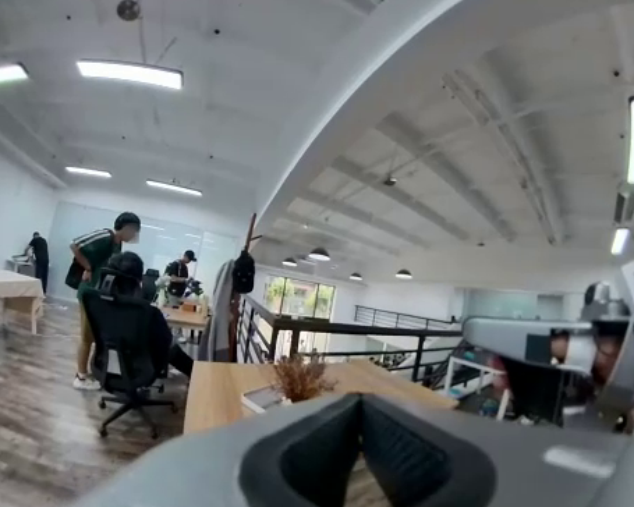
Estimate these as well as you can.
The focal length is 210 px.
Operator: Depth reading at the flower at (303, 376), in centimeters? Answer in JSON.
Robot: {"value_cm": 59}
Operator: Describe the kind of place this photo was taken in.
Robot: It is an indoor office or workshop space on an upper level with a railing.
Operator: What's the distance from my viewpoint to pixel (397, 224), in centimeters? Answer in JSON.
Robot: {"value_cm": 590}
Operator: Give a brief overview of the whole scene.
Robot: Several people are standing or sitting around tables on the left side of a bright room with white walls. In the middle, a wooden surface holds a dried-looking reddish-brown plant, with a dark railing behind it. Dark gripper jaws show at the bottom edge of the view.
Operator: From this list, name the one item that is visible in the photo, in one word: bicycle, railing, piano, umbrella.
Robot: Railing
Operator: Depth difference? pixel (300, 222) vs. pixel (400, 138). I need it in centimeters. Answer in JSON.
Robot: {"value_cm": 350}
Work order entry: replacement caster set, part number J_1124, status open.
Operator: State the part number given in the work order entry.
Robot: Part number J_1124
